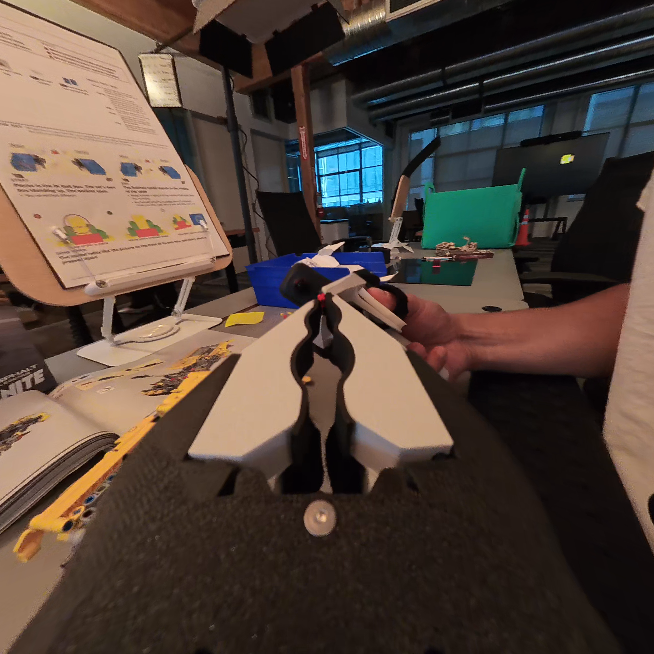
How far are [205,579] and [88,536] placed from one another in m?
0.027

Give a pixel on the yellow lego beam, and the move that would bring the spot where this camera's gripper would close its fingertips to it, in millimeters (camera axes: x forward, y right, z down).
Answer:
(85,492), offset (26, -157, 122)

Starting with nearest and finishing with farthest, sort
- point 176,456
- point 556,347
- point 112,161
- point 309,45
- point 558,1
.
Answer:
1. point 176,456
2. point 556,347
3. point 112,161
4. point 309,45
5. point 558,1

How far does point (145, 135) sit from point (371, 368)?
670 mm

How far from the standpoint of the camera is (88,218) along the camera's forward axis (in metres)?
0.410

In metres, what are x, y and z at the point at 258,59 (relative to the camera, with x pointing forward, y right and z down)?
(4.172, -1.044, -4.063)

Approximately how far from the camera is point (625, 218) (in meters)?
0.881

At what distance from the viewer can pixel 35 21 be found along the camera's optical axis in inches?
17.19

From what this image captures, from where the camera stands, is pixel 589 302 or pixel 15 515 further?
pixel 589 302

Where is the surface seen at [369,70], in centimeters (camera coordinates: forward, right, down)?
(458.5, 71.4, -428.4)

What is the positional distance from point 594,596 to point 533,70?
6329 millimetres

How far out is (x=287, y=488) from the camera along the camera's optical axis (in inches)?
8.40

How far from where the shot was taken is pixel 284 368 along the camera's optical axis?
0.089 meters

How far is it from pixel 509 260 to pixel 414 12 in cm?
315.3

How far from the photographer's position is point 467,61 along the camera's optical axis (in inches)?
155.56

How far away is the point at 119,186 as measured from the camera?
1.490 feet

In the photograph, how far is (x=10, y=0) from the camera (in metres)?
2.523

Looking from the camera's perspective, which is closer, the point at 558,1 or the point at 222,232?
the point at 222,232

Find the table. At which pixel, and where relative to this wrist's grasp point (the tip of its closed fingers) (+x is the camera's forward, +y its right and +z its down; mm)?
(495, 283), offset (574, 447, -101)
